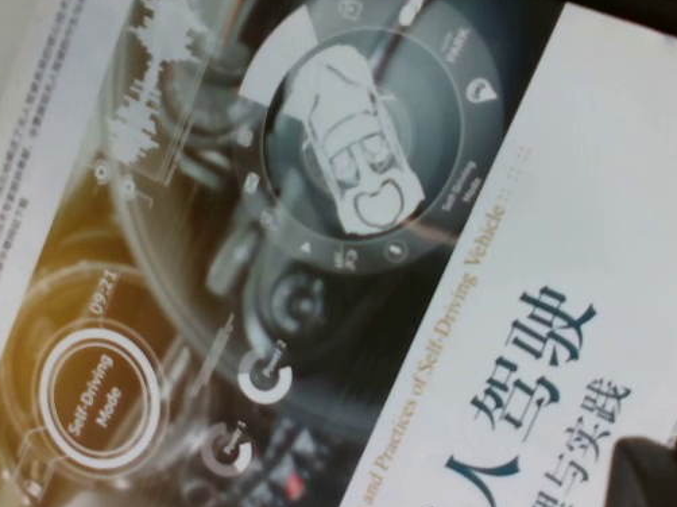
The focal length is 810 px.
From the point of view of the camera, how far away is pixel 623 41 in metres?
0.18

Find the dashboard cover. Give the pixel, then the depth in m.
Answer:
(318, 277), 0.201 m

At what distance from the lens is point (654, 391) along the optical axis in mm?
173

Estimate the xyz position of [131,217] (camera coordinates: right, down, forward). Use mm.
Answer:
(-56, -10, 220)

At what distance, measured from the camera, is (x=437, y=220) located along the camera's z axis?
0.629 ft

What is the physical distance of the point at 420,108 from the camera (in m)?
0.19

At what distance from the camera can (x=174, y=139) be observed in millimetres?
217

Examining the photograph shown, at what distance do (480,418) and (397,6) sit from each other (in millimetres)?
100

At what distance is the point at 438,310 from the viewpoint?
0.19m

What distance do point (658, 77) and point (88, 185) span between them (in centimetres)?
14.7

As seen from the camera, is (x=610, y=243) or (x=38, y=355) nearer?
(x=610, y=243)

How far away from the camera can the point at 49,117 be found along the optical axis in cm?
23.1

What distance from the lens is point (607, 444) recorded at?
0.18m

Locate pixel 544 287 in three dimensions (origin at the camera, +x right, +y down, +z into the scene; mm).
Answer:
(46, 8, 182)

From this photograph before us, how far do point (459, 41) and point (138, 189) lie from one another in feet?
0.30

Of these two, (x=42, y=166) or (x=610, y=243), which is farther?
(x=42, y=166)
